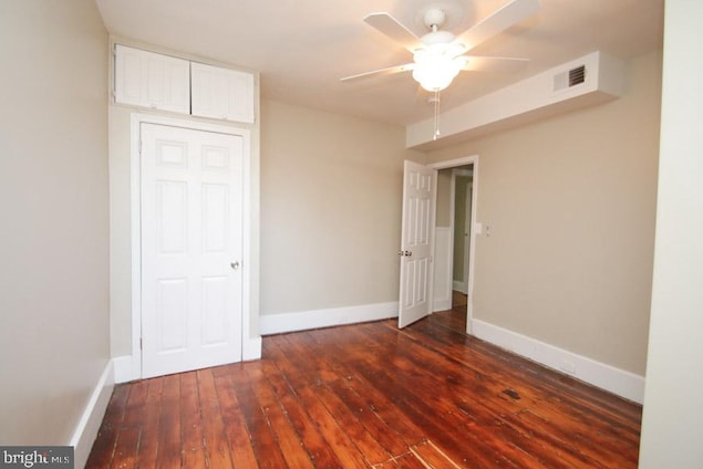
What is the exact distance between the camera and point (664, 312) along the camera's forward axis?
1.19 meters

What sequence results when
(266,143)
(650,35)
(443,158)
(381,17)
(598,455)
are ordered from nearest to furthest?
1. (381,17)
2. (598,455)
3. (650,35)
4. (266,143)
5. (443,158)

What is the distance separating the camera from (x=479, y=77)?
2.80 meters

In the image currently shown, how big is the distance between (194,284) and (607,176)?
365 cm

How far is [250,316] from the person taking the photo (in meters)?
2.97

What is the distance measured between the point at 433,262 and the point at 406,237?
0.82 m

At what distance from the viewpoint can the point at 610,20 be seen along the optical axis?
2.02 meters

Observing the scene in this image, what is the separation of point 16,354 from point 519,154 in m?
3.89

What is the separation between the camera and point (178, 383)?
8.27ft

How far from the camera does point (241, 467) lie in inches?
65.4

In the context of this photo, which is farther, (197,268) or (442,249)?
(442,249)

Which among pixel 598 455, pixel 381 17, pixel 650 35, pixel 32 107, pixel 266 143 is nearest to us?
pixel 32 107

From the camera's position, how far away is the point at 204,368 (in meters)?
2.76

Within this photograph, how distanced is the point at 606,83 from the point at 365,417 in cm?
308

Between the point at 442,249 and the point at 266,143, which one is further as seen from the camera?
the point at 442,249

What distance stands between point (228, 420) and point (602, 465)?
88.4 inches

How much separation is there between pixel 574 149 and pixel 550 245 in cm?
90

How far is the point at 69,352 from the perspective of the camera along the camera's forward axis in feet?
5.05

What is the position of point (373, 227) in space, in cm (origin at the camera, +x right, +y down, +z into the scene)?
(31, -10, 427)

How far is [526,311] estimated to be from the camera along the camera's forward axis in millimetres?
3206

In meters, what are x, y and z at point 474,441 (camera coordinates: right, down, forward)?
(0.76, 1.28, 1.90)

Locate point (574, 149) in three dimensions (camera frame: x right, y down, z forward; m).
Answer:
(2.02, -0.77, 2.81)
